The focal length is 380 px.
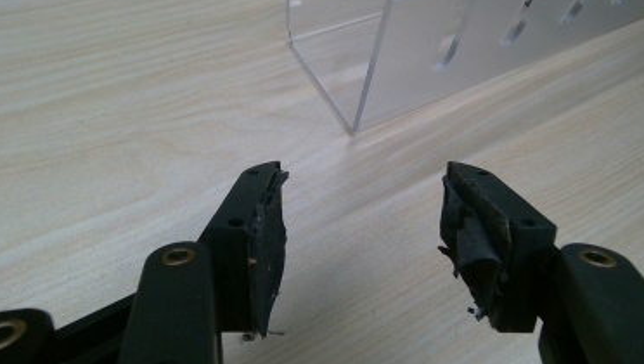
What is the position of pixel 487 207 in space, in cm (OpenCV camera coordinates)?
(3.6, 0.5, 8.0)

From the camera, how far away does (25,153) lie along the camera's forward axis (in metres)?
0.151

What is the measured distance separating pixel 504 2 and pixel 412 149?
0.067 metres

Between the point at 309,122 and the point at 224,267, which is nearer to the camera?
the point at 224,267

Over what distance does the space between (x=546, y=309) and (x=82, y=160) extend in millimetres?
164

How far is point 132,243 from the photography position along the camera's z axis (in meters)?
0.137

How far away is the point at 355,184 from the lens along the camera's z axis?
156 millimetres

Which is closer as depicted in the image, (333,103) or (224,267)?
(224,267)

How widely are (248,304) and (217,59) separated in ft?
0.460

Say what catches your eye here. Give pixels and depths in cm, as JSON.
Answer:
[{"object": "rack", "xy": [416, 51], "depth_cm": 12.9}]

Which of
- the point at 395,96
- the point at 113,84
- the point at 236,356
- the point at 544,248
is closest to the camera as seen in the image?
the point at 544,248

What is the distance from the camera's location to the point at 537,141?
175mm

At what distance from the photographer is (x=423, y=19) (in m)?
0.117

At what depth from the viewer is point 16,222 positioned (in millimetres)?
138

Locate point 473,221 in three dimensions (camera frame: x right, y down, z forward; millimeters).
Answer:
(35, 9, 85)

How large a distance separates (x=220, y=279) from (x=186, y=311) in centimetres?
1.8

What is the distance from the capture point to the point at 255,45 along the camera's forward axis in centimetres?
18.9

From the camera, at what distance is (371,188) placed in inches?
6.15
